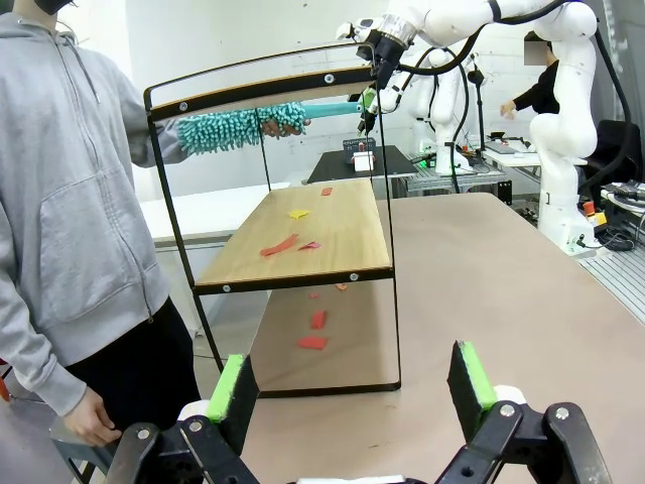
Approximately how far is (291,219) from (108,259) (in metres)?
0.29

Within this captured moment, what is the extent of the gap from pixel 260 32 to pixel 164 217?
264.5 cm

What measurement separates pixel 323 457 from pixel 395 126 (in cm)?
326.8

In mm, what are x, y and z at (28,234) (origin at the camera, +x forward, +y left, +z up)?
(380, 399, 18)

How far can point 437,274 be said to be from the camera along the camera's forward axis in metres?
0.64

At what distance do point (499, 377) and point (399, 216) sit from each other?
0.62 metres

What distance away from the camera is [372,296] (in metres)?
0.60

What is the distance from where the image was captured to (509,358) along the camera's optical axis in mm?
410

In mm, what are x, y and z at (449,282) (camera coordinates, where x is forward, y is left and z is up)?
(607, -220, -61)

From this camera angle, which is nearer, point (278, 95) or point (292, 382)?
point (278, 95)

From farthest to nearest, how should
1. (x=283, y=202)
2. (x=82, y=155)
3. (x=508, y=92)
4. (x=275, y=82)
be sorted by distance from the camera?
(x=508, y=92) → (x=283, y=202) → (x=82, y=155) → (x=275, y=82)

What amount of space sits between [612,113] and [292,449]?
12.354ft

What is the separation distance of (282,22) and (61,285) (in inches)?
135.88

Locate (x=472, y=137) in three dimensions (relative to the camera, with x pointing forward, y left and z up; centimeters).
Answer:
(287.3, -128.4, 94.8)

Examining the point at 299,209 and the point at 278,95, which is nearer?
the point at 278,95

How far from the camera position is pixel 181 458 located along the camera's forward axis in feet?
0.29

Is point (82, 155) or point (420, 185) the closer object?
point (82, 155)

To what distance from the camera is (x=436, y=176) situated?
6.538 feet

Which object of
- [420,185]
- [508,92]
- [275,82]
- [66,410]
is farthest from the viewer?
[508,92]

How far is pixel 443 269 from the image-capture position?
0.65m

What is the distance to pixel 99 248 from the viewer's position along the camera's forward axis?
48.0 centimetres

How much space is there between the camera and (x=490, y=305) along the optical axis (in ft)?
1.73

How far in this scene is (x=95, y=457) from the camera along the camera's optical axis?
0.86m
